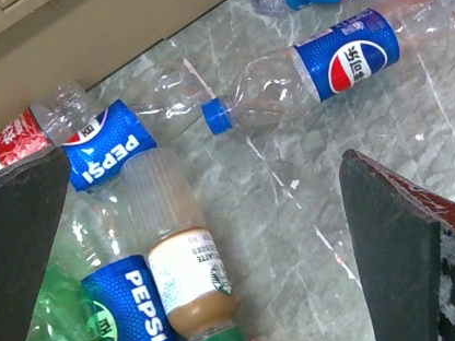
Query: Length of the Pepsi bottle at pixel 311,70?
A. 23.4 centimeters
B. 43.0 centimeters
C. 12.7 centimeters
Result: A
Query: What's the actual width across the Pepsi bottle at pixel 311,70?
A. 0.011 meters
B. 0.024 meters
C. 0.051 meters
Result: C
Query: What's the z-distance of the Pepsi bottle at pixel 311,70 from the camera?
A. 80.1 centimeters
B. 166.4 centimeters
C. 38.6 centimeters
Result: C
